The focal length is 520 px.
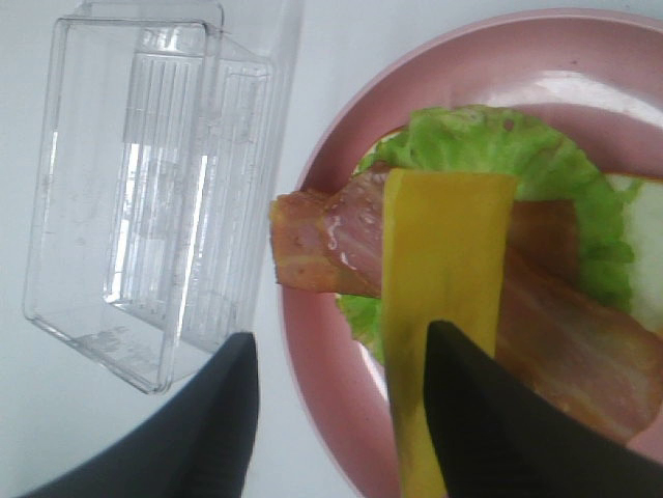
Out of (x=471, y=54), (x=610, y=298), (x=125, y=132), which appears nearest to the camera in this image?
(x=610, y=298)

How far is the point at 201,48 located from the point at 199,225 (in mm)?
106

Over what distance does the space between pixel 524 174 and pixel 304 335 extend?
0.119m

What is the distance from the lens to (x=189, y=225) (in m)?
0.251

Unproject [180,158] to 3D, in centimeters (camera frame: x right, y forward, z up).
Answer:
(-9.4, 32.4, 4.5)

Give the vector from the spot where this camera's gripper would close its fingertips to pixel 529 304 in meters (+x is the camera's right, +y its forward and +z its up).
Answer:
(0.068, 0.058, 0.006)

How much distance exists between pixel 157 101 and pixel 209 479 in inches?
11.71

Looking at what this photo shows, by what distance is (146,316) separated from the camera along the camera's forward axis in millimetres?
342

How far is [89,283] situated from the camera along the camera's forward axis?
0.371 m

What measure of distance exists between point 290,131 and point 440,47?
10.2 centimetres

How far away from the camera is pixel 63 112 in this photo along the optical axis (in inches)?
12.80

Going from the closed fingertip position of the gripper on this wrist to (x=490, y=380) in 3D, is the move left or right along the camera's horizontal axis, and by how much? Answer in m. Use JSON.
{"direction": "right", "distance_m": 0.028}

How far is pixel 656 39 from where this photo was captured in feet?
0.540

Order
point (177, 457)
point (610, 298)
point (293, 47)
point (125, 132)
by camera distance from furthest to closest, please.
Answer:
point (125, 132) → point (293, 47) → point (610, 298) → point (177, 457)

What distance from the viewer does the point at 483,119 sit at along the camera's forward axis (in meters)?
0.190

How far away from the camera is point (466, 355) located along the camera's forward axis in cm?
10.0

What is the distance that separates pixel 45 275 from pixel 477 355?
313 millimetres

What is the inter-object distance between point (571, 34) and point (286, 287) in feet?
0.494

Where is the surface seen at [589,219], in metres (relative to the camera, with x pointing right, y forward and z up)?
(0.086, 0.174, 0.004)

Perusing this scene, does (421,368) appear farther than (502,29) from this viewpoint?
No

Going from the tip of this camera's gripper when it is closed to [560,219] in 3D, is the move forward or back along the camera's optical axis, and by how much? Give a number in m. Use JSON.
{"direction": "forward", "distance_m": 0.057}

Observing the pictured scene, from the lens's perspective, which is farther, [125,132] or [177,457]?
[125,132]

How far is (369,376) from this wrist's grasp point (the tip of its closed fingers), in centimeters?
12.9

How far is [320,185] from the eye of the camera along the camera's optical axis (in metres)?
0.232

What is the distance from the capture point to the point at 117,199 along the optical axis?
35.6cm

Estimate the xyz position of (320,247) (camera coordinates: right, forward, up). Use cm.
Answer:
(-0.5, 22.5, -0.8)
